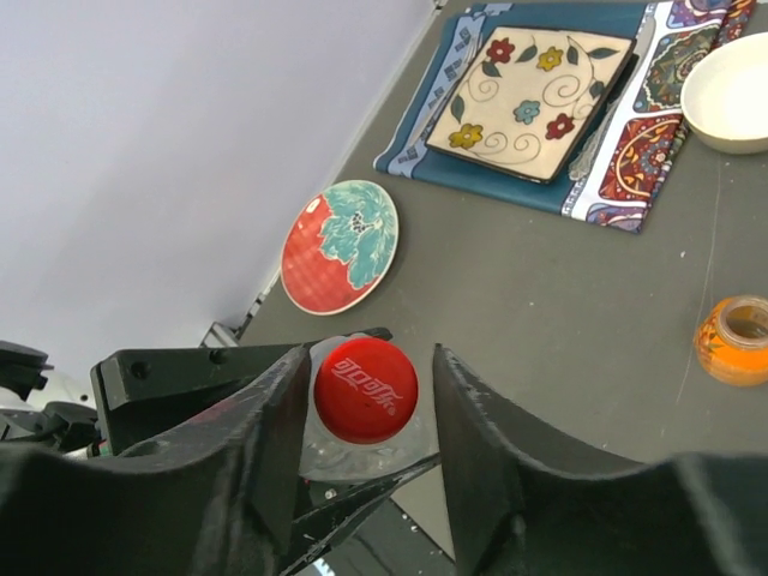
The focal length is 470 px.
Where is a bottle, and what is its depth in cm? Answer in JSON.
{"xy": [364, 432], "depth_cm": 13.1}
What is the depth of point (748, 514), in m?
0.032
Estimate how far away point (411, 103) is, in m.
0.756
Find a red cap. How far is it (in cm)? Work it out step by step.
Pixel: (366, 384)
Opposite edges: (366, 337), (366, 443)
Span in pixels = 443 − 337 = 106 px
Real span ≈ 3.0 cm
Distance = focal length × real span ÷ span in pixels = 470 × 3.0 ÷ 106 = 13.3 cm
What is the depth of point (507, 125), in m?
0.630
